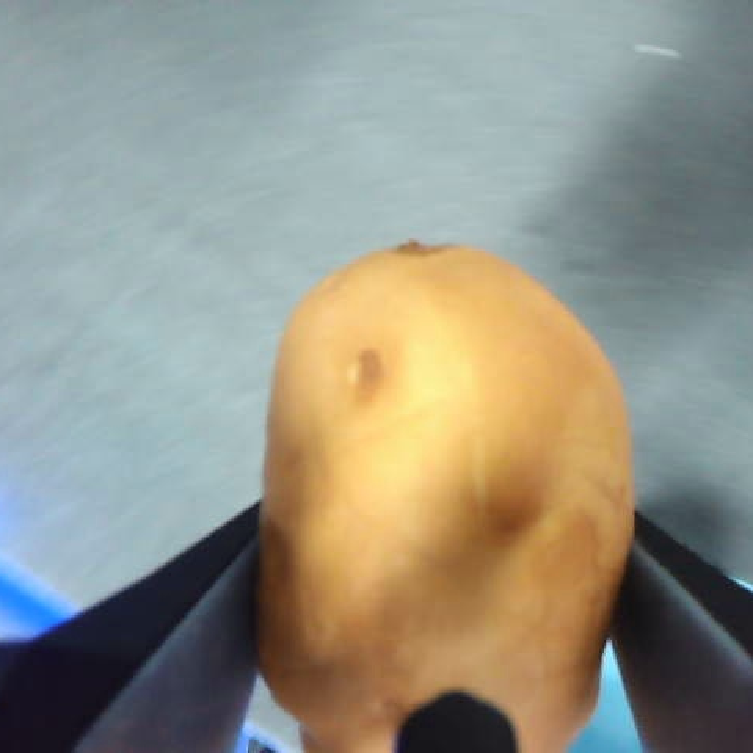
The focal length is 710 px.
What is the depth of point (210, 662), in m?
0.094
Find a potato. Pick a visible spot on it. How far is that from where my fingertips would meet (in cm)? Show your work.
Where the fingertips would meet: at (446, 510), depth ~ 13.4 cm
Potato: at (444, 501), depth ~ 8.5 cm
Ahead = object depth - fingertip depth = 8.5 - 13.4 = -4.9 cm
Right of the fingertips ~ 0.0 cm
Down from the fingertips ~ -1.1 cm
Straight-line distance = sqrt(ahead**2 + right**2 + down**2) = sqrt((-4.9)**2 + 0.0**2 + (-1.1)**2) = 5.0 cm
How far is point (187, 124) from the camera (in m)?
0.285
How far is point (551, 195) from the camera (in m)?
0.303
